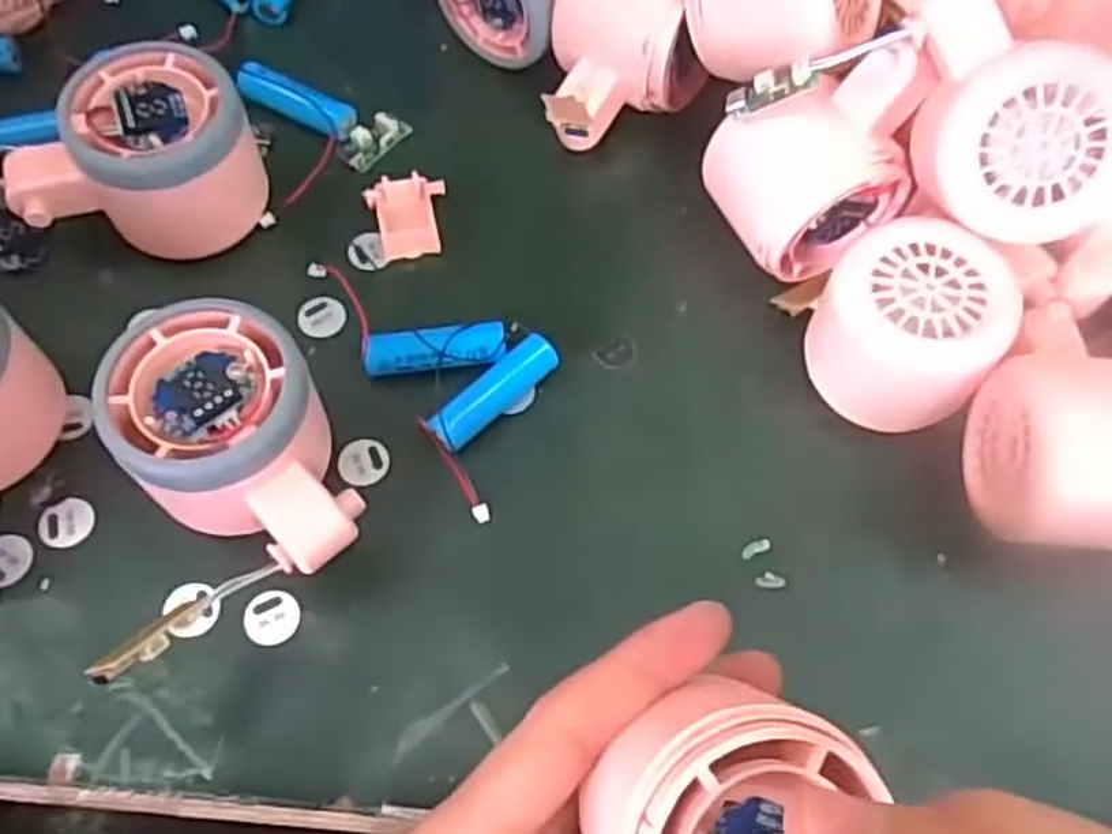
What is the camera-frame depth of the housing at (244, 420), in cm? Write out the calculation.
Edge pixels: (128, 323), (350, 546)
Physical size across the line of sight ≈ 9.5 cm
Apparent size = sqrt((350 - 128)^2 + (546 - 323)^2) = 315 px
Focal length ≈ 910 px
Distance = focal length * physical size / apparent size = 910 * 9.5 / 315 = 27.4 cm
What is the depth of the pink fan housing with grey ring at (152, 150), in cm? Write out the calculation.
Edge pixels: (3, 168), (266, 168)
Physical size across the line of sight ≈ 9.3 cm
Apparent size = 266 - 3 = 263 px
Distance = focal length * physical size / apparent size = 910 * 9.3 / 263 = 32.2 cm
